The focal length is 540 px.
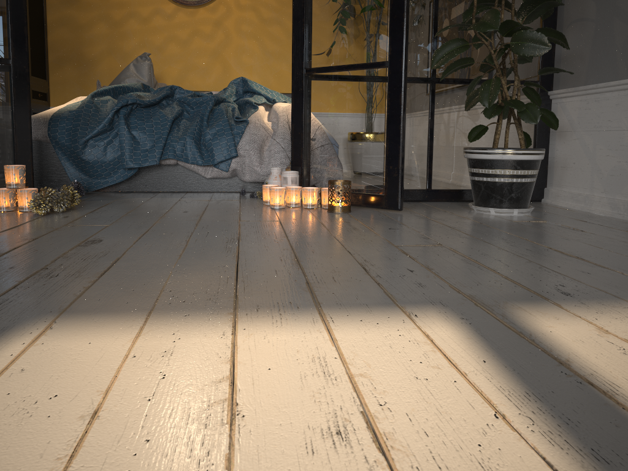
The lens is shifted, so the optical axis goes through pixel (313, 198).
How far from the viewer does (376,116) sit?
97.2 inches

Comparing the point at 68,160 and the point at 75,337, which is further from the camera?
the point at 68,160

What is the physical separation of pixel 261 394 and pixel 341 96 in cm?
204

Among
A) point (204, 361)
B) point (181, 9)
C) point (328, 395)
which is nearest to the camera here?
point (328, 395)

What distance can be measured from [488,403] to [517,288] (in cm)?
58

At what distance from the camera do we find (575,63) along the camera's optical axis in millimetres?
2714

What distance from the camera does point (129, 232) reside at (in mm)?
1829

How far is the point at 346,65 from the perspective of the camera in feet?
8.35

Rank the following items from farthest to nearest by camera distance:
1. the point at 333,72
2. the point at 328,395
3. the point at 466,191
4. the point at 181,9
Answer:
the point at 181,9
the point at 466,191
the point at 333,72
the point at 328,395

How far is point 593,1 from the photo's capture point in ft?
8.45

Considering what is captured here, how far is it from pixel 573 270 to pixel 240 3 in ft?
15.0

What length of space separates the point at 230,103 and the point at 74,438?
2.94 metres

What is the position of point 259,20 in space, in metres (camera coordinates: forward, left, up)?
(5.25, 0.53, 1.72)

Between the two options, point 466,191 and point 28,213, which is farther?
point 466,191

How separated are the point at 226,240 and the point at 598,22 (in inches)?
80.4

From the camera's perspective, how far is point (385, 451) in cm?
56

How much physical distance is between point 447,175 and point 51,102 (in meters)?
3.93

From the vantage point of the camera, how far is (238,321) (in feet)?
3.14

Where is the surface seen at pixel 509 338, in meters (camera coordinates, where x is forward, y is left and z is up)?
(0.89, -0.32, -0.23)

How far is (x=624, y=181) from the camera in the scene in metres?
2.36

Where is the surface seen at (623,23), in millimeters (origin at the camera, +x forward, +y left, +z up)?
(2372, -1353, 764)

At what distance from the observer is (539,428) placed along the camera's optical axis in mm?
610

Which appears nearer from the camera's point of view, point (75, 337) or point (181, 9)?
point (75, 337)
